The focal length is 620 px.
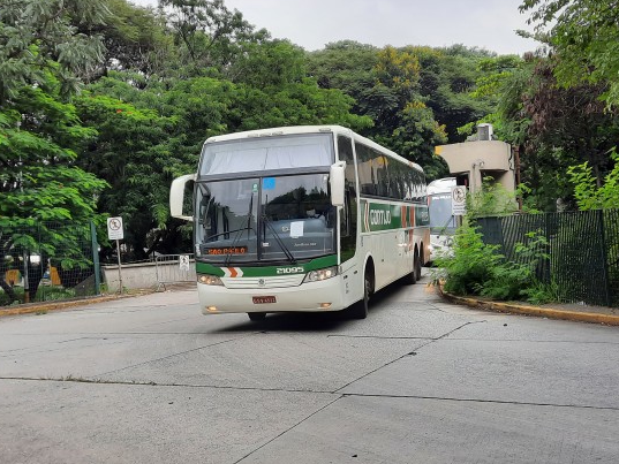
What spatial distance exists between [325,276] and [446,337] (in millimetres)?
2218

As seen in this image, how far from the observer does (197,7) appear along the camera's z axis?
34.1 metres

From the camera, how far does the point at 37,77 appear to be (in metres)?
20.1

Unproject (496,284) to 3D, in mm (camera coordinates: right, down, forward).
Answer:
(4120, 1169, 13667)

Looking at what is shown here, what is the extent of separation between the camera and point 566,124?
22.2 meters

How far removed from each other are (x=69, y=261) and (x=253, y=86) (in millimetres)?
13801

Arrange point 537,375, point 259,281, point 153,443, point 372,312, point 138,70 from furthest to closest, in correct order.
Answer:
point 138,70 → point 372,312 → point 259,281 → point 537,375 → point 153,443

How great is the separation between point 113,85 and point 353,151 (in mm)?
20405

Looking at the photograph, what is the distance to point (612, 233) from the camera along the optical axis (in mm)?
11441

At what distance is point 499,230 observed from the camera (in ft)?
47.6

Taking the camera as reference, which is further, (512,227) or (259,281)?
(512,227)

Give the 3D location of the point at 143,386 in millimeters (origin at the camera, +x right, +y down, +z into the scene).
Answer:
(-1884, 1753, 7085)

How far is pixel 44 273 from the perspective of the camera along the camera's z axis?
73.3ft

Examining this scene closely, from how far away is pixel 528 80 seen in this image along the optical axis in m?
21.9

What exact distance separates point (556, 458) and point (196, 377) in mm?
4375

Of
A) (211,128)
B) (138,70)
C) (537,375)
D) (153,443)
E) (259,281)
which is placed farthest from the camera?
(138,70)

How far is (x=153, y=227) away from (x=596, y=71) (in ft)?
78.6

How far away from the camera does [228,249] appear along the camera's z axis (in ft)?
34.9

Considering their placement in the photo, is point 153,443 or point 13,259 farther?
point 13,259

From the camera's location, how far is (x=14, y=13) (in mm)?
20561

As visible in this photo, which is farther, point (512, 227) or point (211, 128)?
point (211, 128)

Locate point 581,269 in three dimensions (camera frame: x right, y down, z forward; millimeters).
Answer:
(5297, 740, 12041)

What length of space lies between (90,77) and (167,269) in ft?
36.0
